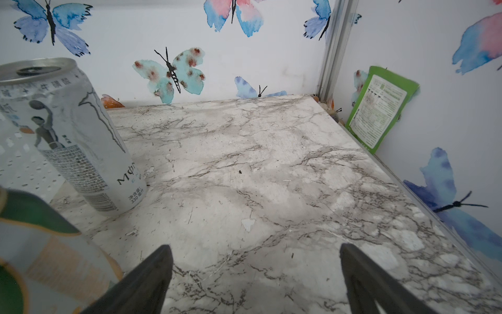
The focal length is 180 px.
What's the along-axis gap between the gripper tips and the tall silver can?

around 64 millimetres

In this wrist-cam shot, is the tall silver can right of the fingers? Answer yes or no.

no

